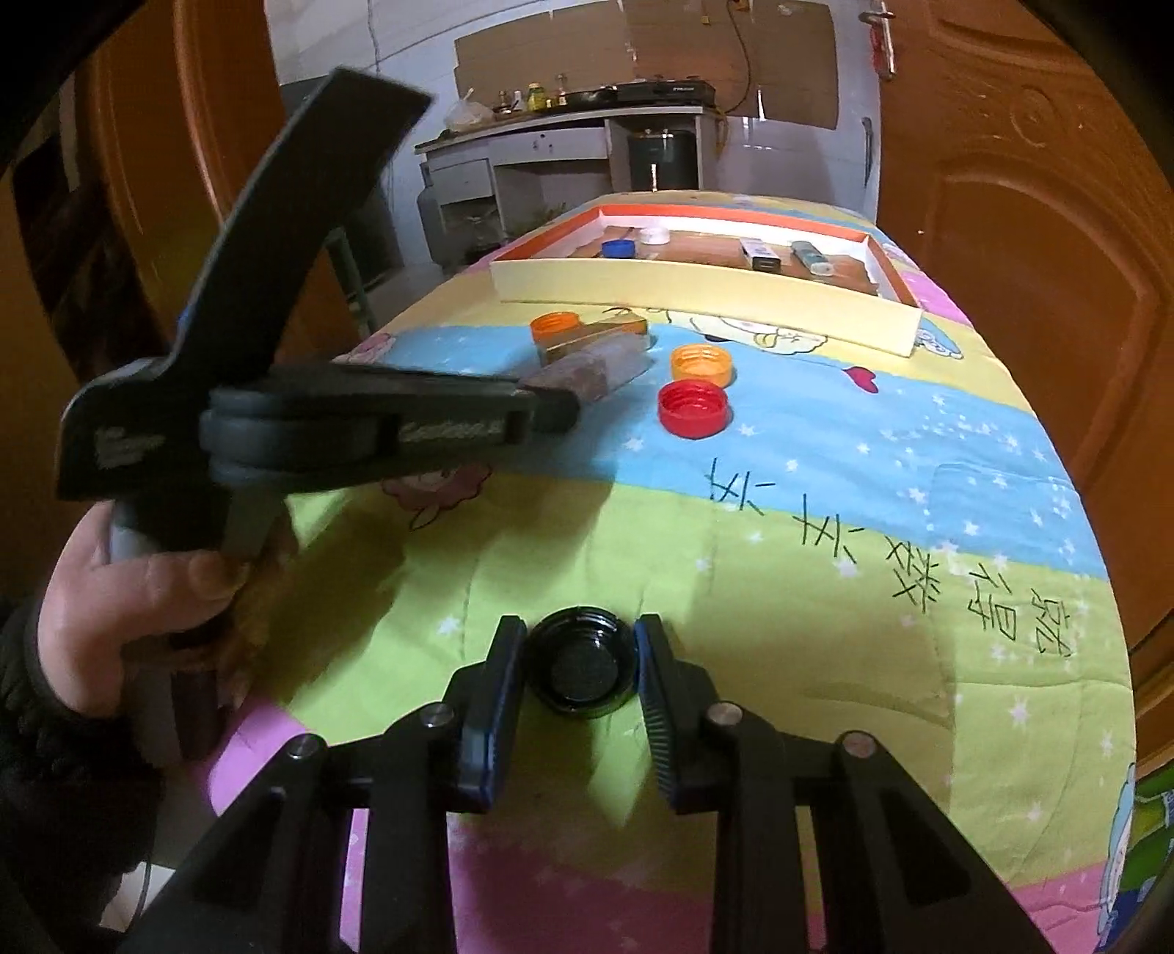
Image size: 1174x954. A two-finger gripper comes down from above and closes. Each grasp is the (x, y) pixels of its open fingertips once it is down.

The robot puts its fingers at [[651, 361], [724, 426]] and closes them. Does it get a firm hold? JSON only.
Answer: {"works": false, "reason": "blocked"}

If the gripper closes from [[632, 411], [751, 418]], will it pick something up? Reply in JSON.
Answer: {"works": true}

